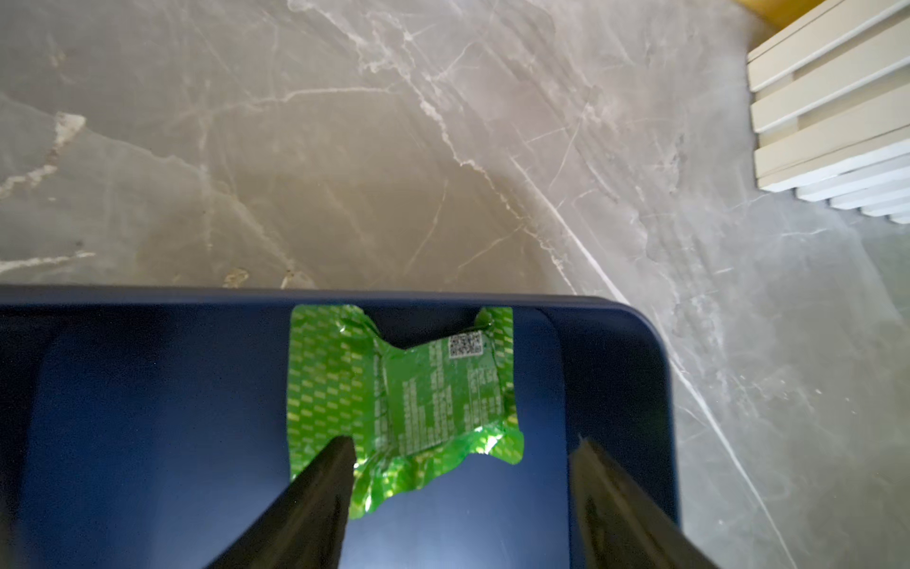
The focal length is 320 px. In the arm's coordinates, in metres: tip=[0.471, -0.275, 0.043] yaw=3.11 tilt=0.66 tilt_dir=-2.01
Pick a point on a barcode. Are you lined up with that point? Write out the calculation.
Barcode: pixel (466, 344)
Spot straight below the gripper: (442, 435)
Gap right in the picture: about 0.009 m
Gap up in the picture: about 0.029 m
Picture right, in the arm's axes = (cos(yaw), sin(yaw)) = (cos(3.11), sin(3.11)) = (-1.000, 0.032)
Picture up, in the arm's axes = (-sin(yaw), cos(yaw)) = (-0.032, -1.000)
Move = gap right * picture right + gap up * picture up = 0.009 * (-1.000, 0.032) + 0.029 * (-0.032, -1.000) = (-0.010, -0.029) m
Goal = tip + move = (0.471, -0.275) + (-0.010, -0.029) = (0.461, -0.304) m
Distance to move = sqrt((-0.010)^2 + (-0.029)^2) = 0.031 m
Lined up (within 0.02 m)? 0.031 >= 0.02, so no
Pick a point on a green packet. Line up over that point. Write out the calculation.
Green packet: pixel (422, 404)
Spot straight below the gripper: (442, 435)
Gap right in the picture: about -0.007 m
Gap up in the picture: about 0.011 m
Picture right, in the arm's axes = (cos(yaw), sin(yaw)) = (cos(3.11), sin(3.11)) = (-1.000, 0.032)
Picture up, in the arm's axes = (-sin(yaw), cos(yaw)) = (-0.032, -1.000)
Move = gap right * picture right + gap up * picture up = -0.007 * (-1.000, 0.032) + 0.011 * (-0.032, -1.000) = (0.007, -0.011) m
Goal = tip + move = (0.471, -0.275) + (0.007, -0.011) = (0.478, -0.286) m
Distance to move = sqrt(0.007^2 + (-0.011)^2) = 0.013 m
Lined up to begin with (within 0.02 m)? 0.013 < 0.02, so yes
